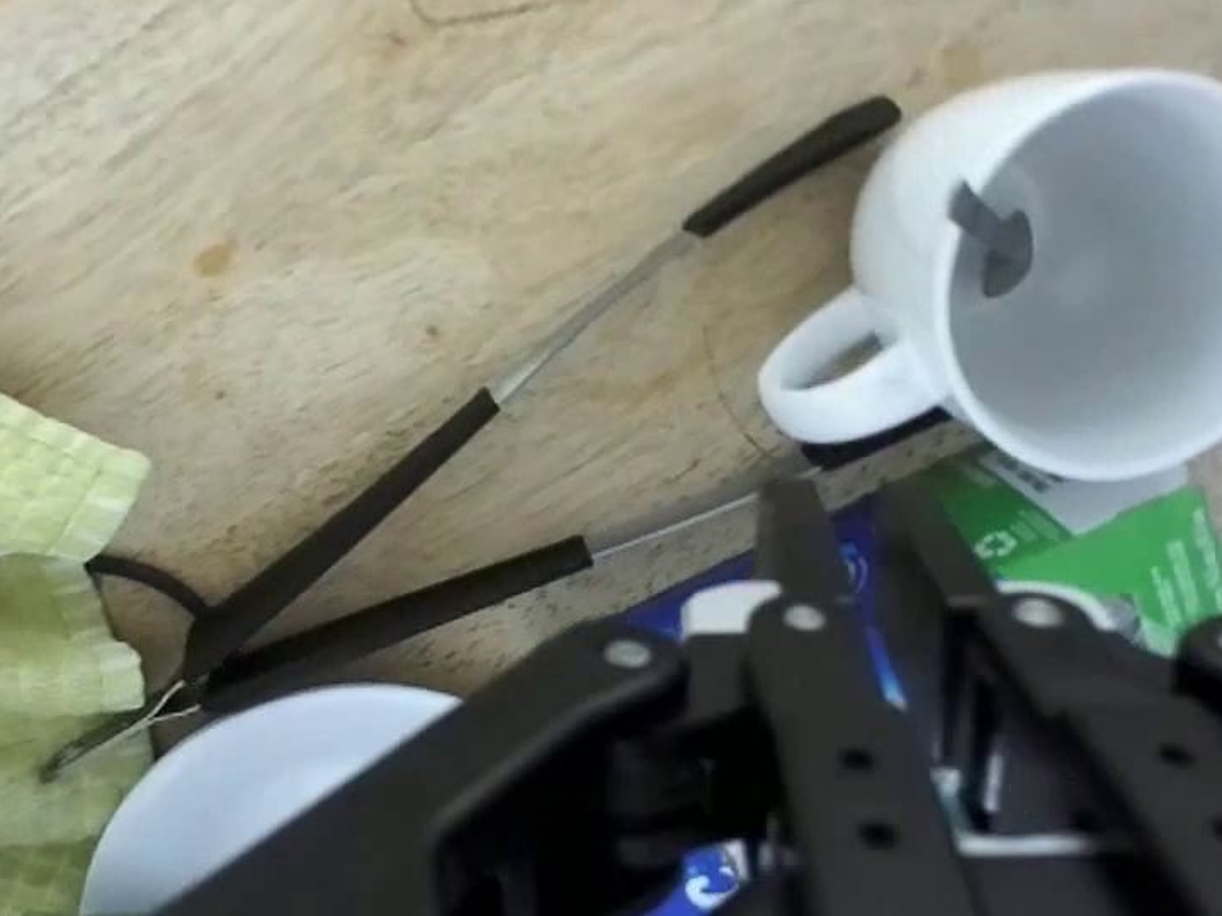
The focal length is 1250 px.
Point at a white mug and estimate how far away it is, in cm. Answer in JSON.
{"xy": [1073, 308], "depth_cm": 36.3}
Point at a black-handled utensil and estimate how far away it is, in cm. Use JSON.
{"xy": [228, 626], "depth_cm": 36.9}
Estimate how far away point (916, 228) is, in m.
0.300
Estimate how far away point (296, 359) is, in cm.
37.3
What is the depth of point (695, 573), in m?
0.412
